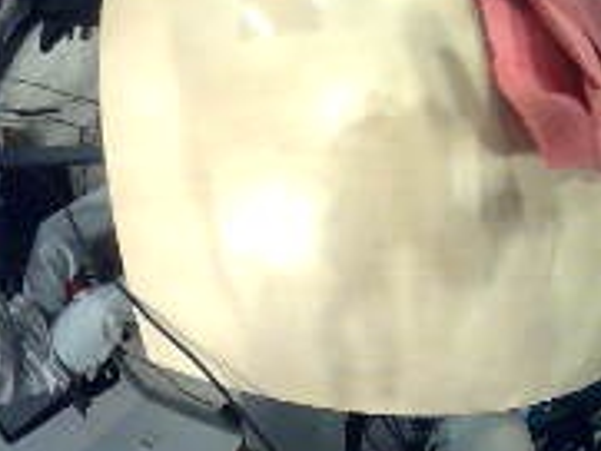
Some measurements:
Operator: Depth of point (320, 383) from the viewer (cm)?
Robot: 21.0 cm.
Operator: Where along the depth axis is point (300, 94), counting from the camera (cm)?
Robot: 16.9 cm.
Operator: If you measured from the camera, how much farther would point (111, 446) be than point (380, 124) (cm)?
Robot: 70.2 cm.
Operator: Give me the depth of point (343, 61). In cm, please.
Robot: 15.8 cm.
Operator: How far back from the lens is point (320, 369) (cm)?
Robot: 20.7 cm.
